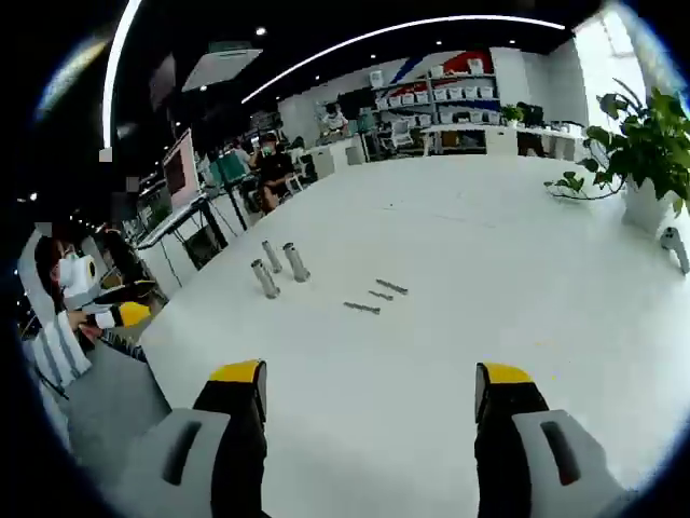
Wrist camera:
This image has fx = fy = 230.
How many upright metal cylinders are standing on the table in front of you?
There are three upright metal cylinders on the table.
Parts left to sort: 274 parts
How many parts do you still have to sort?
I still have 274 parts to sort.
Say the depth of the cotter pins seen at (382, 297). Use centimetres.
Approx. 31.2cm.
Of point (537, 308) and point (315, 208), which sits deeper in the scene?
Point (315, 208).
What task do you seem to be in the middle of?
Handling small metal parts on a table
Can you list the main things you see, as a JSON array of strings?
["white table", "metal cylinders", "thin metal pieces", "potted plant", "gripper fingers", "people", "shelves", "ceiling lights"]
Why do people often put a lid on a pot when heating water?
A lid keeps the heat in, so the water boils faster.
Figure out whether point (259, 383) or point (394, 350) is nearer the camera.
Point (259, 383).
